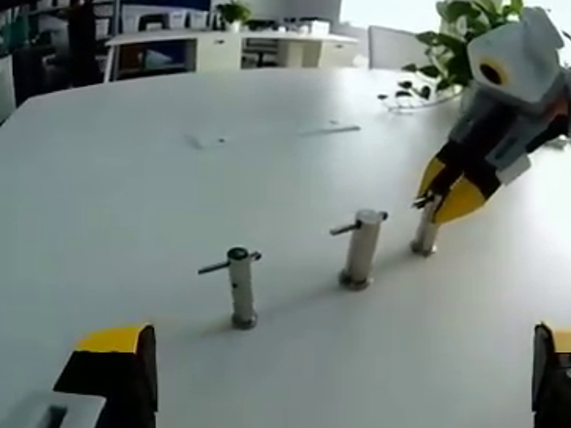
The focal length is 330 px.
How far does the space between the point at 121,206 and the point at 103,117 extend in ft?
1.197

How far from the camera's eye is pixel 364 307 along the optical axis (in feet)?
0.793

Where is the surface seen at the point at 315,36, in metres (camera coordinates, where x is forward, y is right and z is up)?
(3.140, 0.269, 1.854)

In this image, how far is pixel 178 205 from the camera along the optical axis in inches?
13.63

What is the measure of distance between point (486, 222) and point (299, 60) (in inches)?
135.03

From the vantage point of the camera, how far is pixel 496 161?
232mm

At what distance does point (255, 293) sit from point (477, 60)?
256 millimetres

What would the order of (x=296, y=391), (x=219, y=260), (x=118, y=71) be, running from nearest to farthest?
(x=296, y=391) → (x=219, y=260) → (x=118, y=71)

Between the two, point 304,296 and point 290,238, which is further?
point 290,238

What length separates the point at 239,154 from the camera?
45.8 cm

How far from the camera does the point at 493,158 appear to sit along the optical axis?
235mm

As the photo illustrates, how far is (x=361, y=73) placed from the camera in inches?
46.14

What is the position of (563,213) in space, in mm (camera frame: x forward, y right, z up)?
(365, 406, -9)

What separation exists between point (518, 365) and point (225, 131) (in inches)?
19.97

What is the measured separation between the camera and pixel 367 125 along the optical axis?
60.8cm

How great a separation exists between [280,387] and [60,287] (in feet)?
0.647

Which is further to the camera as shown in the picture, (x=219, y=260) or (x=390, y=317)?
(x=219, y=260)

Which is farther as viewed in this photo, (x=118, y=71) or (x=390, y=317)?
(x=118, y=71)

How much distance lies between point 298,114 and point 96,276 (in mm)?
494

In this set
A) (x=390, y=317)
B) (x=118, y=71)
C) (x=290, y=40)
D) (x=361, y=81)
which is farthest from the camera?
(x=118, y=71)

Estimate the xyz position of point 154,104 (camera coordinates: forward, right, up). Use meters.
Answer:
(0.653, -0.289, 0.226)

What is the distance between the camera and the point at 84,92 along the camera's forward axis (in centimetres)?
76.8

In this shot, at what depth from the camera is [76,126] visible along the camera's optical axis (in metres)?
0.535
